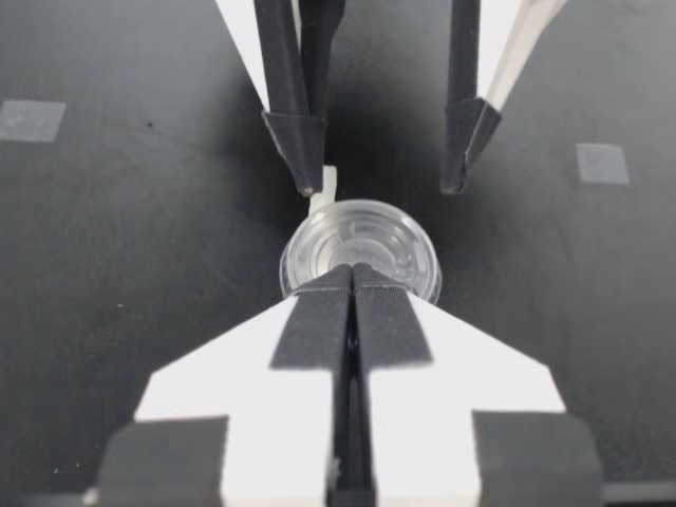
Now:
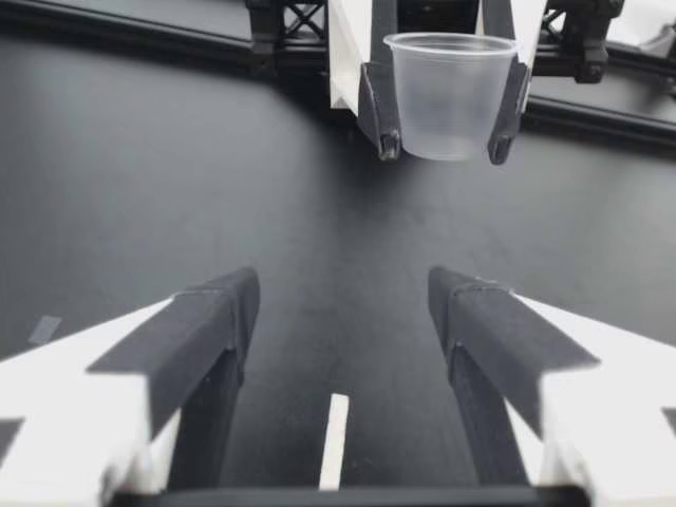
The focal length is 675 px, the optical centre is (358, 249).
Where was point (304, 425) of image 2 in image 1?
[274, 209]
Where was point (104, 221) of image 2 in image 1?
out of view
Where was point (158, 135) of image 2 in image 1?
out of view
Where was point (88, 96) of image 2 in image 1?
out of view
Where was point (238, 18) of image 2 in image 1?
out of view
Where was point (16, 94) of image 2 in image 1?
out of view
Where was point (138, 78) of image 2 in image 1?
out of view
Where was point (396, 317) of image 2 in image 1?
[398, 47]
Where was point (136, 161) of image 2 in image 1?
out of view
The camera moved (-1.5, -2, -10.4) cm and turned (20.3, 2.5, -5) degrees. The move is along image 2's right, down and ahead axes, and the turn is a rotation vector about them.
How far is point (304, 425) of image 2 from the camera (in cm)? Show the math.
Match in image 1: (274, 209)
Lens distortion: small
Without the rotation = (274, 209) rotated by (-20.3, -2.5, 5) degrees = (233, 445)
Disparity in x = 233 − 304 = -71 px
Pixels from centre = 233 − 358 = -125 px
Depth = (focal length × move right − pixels from centre × move ahead) ÷ disparity = (675 × (-1.5) − (-125) × (-10.4)) ÷ (-71) = (-1012.5 − 1300) ÷ (-71) = -2312.5 ÷ (-71) = 32.6 cm
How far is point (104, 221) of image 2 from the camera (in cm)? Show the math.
Match in image 1: out of view, so can't triangulate
Estimated depth ≈ 41.5 cm
